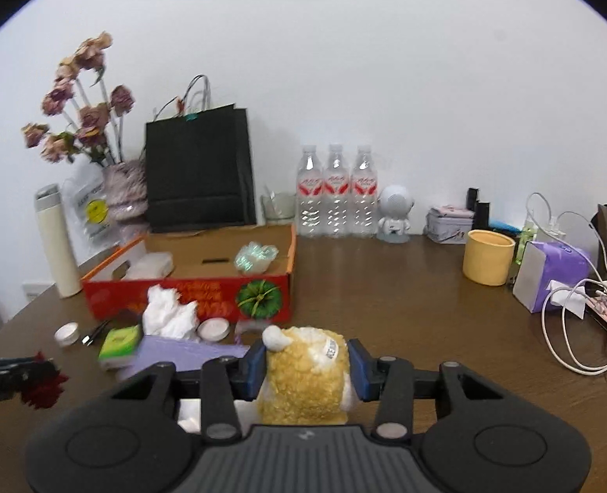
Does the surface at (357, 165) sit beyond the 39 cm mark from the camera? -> Yes
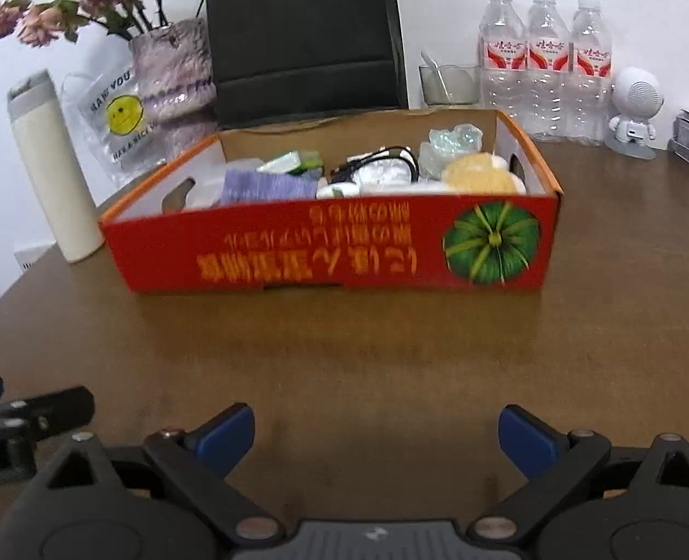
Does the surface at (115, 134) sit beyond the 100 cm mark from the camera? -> No
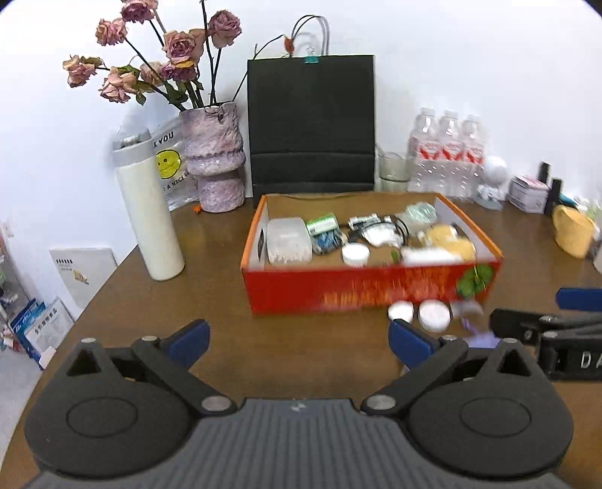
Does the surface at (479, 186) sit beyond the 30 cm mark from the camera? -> Yes
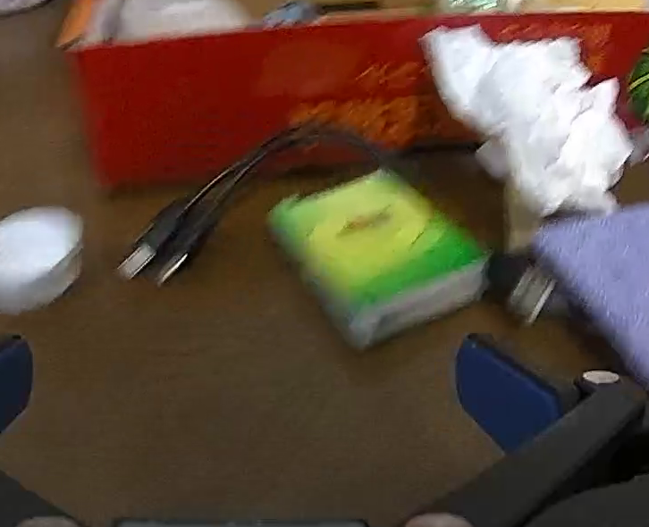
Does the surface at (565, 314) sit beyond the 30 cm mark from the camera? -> No
